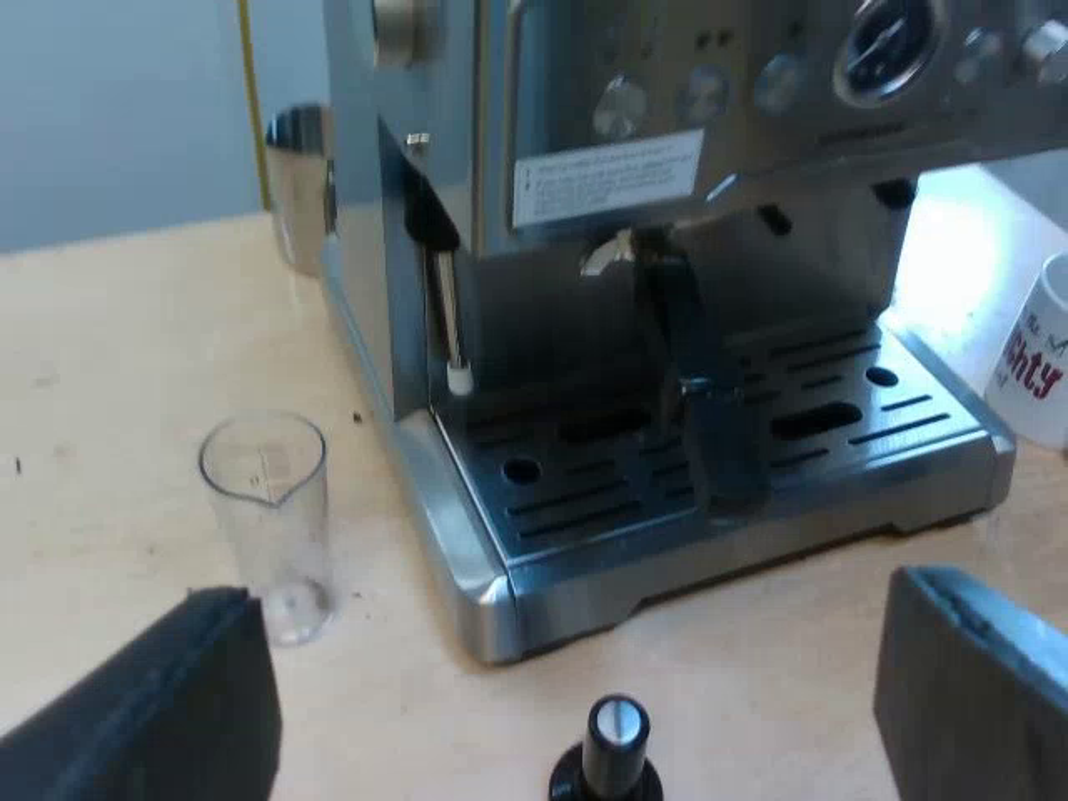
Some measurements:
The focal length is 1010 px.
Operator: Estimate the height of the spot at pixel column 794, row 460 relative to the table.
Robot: 5.4 centimeters
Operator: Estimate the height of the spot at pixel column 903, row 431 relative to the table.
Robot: 5.5 centimeters
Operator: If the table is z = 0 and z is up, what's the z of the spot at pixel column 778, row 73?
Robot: 28.0 centimeters
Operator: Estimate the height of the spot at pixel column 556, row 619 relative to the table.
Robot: 3.0 centimeters
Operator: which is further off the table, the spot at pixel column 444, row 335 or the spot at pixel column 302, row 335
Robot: the spot at pixel column 444, row 335
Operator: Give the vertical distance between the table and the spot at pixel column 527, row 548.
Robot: 5.4 centimeters
